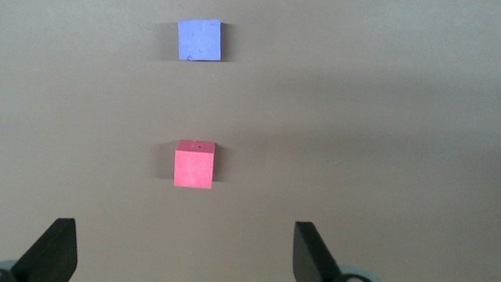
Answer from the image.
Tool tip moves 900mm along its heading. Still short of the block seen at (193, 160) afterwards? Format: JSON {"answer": false}
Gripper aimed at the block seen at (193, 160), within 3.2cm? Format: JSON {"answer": false}
